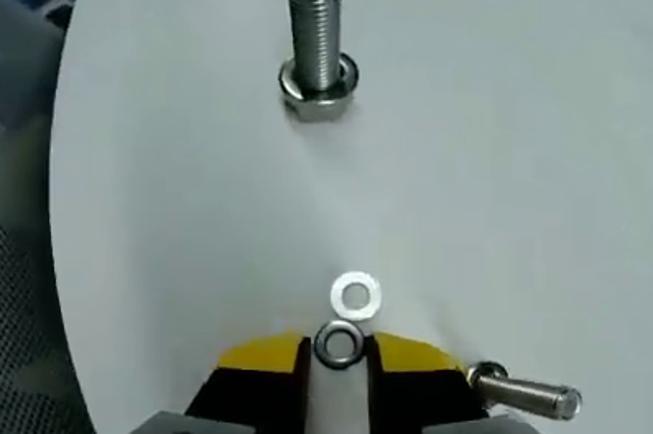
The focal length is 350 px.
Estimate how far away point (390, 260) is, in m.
0.14
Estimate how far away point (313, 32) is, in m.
0.12
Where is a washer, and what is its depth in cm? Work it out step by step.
Position in the image: (351, 280)
Edges: (329, 296), (380, 296)
Size in pixels = 380 - 329 = 51 px
True size ≈ 2.0 cm
Distance from the camera = focal length * true size / size in pixels = 350 * 2.0 / 51 = 13.7 cm
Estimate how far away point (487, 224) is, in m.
0.14
